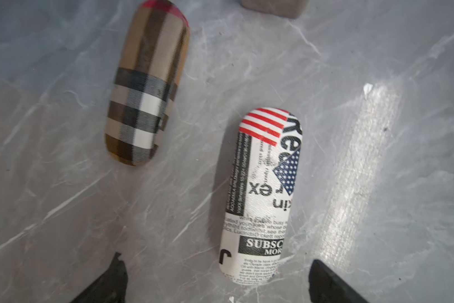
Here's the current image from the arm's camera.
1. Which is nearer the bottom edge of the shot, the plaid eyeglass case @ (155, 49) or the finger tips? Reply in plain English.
The finger tips are closer to the bottom edge than the plaid eyeglass case @ (155, 49).
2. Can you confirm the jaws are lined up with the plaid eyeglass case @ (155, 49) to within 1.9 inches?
No
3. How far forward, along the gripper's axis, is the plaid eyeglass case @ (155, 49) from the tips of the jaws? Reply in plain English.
Looks like 5.6 inches.
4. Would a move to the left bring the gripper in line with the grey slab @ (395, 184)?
No
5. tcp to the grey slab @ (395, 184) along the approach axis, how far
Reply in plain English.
I'd say 3.5 inches.
